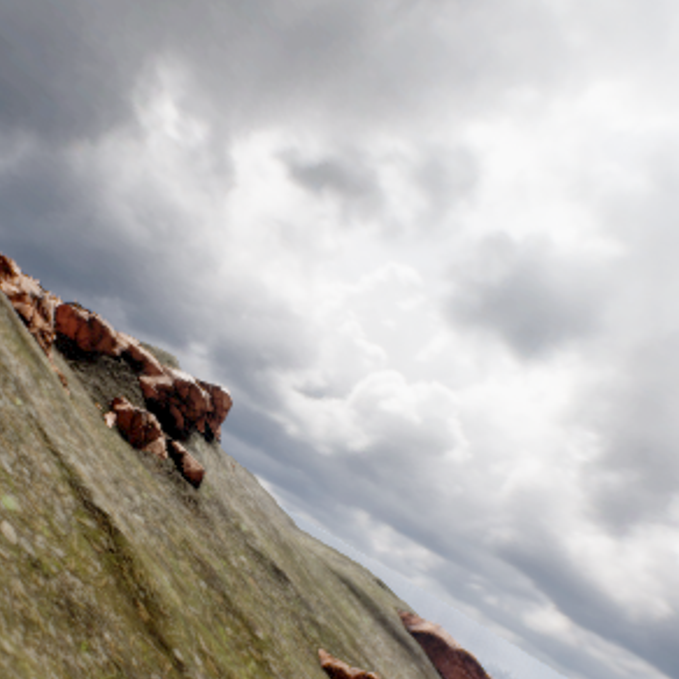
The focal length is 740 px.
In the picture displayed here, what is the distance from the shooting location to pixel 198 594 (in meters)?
57.9

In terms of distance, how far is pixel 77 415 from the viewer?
61.9 m

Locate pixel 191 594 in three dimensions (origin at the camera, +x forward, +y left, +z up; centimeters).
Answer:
(5635, 1195, -2049)

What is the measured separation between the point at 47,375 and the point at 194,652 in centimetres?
2669

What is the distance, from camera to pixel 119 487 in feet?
199

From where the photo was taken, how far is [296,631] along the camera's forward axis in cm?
7415

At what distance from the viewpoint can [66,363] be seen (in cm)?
7637

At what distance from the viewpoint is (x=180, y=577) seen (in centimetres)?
5691

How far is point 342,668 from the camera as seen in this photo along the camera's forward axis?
7407cm

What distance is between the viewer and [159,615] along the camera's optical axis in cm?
4427

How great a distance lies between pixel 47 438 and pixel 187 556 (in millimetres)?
20124

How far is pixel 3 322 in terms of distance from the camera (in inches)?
2232

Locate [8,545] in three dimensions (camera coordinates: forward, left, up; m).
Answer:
(33.77, 16.54, -10.19)

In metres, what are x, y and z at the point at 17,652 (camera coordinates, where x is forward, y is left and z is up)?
(28.05, 13.60, -13.17)
